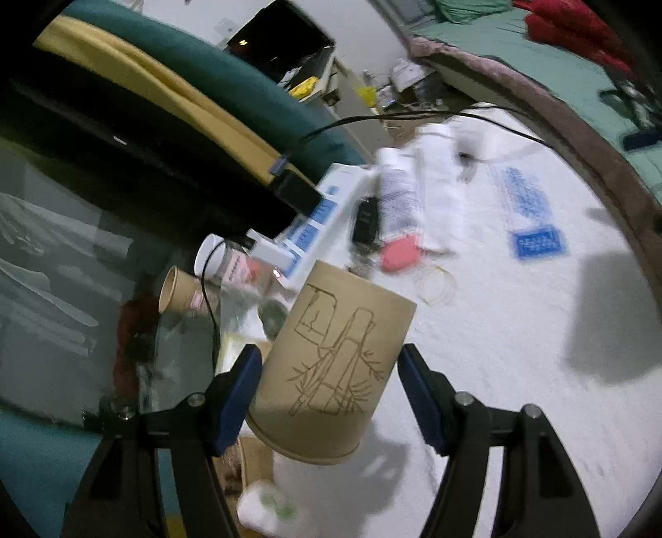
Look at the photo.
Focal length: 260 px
Q: Which has more distance from the camera: the point at 508,420 or the point at 268,392?
A: The point at 268,392.
Q: What's the distance to the point at 479,302 from the camera position? In cm, please.
A: 20.2 centimeters.
Q: How far is it from the point at 176,355 over to the point at 531,265? In cm, please.
A: 80.7 centimeters.
Q: How far off is the point at 176,355 from whoever took this picture? In cm, please.
A: 62.9 centimeters.
Q: Let me know how far beyond the point at 337,355 the point at 410,226 sits along the viewing direction. In cm, please.
A: 16.7 centimeters.
Q: Say the depth of the point at 531,265. In cm, please.
A: 17.6 centimeters.
Q: I'm wondering how far the point at 479,302 is from the point at 410,226. In cm, please.
A: 11.1 centimeters.
